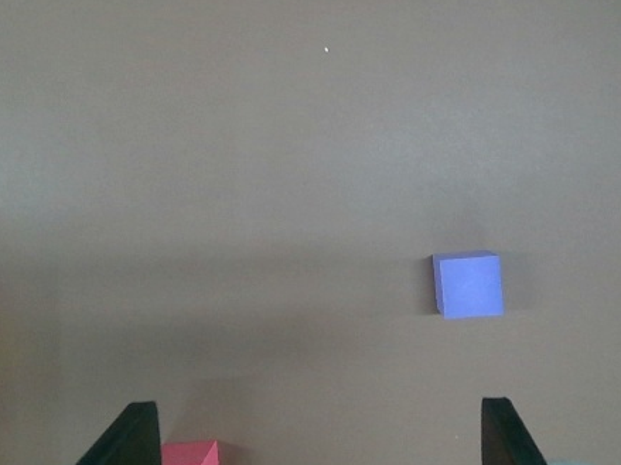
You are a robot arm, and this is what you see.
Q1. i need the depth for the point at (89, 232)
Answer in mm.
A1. About 630 mm

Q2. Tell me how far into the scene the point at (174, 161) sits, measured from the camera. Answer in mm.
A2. About 616 mm

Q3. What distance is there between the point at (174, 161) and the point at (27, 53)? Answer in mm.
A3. About 205 mm

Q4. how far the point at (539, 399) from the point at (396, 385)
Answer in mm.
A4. About 160 mm

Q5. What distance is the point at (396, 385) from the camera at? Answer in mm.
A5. About 610 mm

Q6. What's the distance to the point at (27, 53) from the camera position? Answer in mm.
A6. About 624 mm

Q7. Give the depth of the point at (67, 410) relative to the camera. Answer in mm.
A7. About 647 mm

